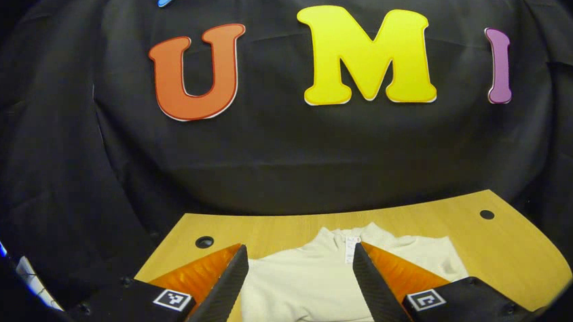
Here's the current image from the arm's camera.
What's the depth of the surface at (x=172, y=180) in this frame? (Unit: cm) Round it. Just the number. 51
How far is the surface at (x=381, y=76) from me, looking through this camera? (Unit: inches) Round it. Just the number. 14
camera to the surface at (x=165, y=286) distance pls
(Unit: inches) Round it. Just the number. 3
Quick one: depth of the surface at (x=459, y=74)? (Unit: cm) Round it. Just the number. 33
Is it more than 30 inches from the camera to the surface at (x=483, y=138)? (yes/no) No
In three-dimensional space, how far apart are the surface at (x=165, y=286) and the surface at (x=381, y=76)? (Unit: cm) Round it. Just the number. 45
